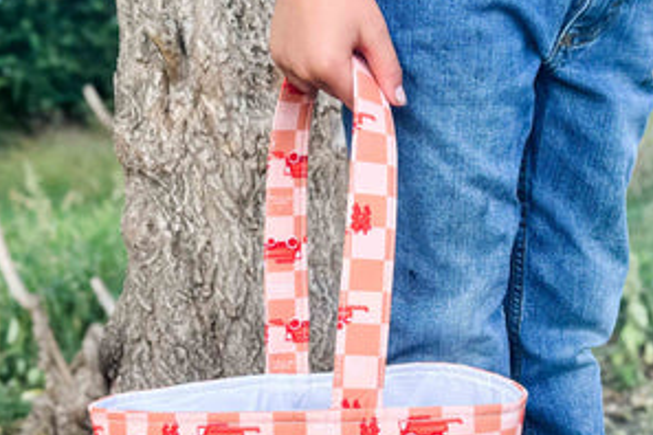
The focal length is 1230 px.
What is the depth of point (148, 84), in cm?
118.3
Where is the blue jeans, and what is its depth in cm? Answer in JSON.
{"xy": [515, 139], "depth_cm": 95.1}
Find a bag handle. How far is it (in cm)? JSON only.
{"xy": [357, 242], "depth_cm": 84.1}
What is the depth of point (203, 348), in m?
1.254
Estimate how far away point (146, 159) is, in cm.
120.2
